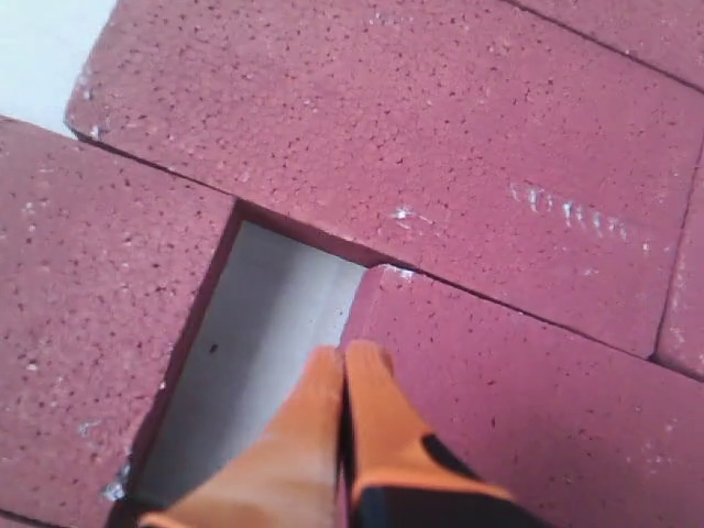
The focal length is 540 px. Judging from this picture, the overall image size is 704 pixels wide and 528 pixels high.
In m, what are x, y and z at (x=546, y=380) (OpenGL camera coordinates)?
(0.074, -0.053, -0.207)

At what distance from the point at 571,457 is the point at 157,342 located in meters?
0.156

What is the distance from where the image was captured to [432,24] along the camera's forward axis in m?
0.220

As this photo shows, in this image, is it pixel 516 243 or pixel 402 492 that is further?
pixel 516 243

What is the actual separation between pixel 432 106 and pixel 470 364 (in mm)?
101

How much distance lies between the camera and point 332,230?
201 millimetres

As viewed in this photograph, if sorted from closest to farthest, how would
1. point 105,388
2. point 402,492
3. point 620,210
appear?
point 402,492
point 105,388
point 620,210

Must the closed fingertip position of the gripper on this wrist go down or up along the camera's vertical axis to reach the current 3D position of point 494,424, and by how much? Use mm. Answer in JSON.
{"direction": "down", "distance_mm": 36}

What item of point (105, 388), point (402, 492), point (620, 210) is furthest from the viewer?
point (620, 210)

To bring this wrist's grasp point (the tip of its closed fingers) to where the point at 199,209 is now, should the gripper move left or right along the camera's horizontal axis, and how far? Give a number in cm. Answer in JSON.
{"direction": "left", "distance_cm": 5.3}

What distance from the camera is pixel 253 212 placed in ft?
0.706

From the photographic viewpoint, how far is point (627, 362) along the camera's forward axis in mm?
213

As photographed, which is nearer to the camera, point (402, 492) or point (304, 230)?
point (402, 492)

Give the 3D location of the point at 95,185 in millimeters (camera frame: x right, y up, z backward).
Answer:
(-89, 19, -190)

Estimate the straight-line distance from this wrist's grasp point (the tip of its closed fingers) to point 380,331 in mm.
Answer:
80

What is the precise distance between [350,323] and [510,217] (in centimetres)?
7.8

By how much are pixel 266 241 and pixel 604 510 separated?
17.0cm

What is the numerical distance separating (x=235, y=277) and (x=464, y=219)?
0.101 m

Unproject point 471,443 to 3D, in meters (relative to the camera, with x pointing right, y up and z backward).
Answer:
(0.044, -0.074, -0.199)

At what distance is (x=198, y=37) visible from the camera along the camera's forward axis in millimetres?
203

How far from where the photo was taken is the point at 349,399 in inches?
3.74

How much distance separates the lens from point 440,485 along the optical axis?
2.67 inches

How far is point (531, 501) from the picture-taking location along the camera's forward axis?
200 millimetres

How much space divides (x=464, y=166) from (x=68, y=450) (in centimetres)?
17.2

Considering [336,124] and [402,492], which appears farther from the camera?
[336,124]

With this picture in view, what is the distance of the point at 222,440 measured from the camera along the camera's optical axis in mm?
228

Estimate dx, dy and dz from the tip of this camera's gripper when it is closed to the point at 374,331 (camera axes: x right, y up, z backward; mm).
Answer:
(10, -2, -79)
